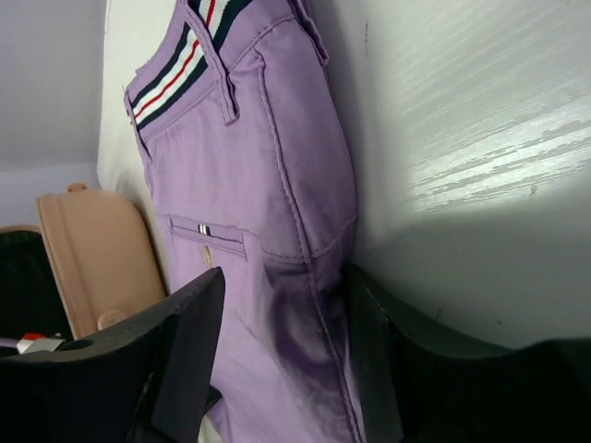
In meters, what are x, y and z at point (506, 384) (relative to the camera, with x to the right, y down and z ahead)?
(0.020, 0.016, 0.035)

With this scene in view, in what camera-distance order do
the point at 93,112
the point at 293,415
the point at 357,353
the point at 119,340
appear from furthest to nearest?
the point at 93,112 → the point at 293,415 → the point at 357,353 → the point at 119,340

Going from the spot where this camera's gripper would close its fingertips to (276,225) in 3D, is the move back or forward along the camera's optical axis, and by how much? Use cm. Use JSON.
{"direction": "back", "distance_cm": 2.4}

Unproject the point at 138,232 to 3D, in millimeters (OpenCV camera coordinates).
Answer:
(-207, 10, 474)

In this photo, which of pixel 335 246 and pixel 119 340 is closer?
pixel 119 340

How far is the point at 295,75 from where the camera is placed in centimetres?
11.4

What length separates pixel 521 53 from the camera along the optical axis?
78 millimetres

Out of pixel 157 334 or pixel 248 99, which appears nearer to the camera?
pixel 157 334

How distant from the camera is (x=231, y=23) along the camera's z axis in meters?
0.128

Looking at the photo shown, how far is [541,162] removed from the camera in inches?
3.16

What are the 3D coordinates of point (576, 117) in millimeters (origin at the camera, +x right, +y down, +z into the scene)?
(57, -22, 73)

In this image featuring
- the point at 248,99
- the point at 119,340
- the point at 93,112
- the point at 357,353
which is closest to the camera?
the point at 119,340

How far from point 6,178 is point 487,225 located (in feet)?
3.476

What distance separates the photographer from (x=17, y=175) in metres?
0.861

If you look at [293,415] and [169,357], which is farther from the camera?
[293,415]

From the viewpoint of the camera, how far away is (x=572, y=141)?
2.94 inches

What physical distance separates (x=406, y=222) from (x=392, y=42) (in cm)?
5.4

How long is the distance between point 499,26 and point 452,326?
0.273 ft

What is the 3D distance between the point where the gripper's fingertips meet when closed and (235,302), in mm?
47

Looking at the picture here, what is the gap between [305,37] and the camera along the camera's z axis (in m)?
0.115

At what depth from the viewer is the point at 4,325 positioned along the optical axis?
0.722 m

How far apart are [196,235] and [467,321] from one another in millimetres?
157

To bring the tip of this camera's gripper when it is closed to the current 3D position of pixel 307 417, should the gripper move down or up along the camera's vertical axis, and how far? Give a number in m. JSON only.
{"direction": "down", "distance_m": 0.057}

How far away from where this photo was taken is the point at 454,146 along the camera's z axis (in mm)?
97

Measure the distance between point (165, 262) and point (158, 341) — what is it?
0.408m

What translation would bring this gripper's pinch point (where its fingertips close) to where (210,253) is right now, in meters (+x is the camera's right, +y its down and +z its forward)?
(-0.044, -0.003, 0.057)

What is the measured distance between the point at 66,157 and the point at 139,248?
1.939 feet
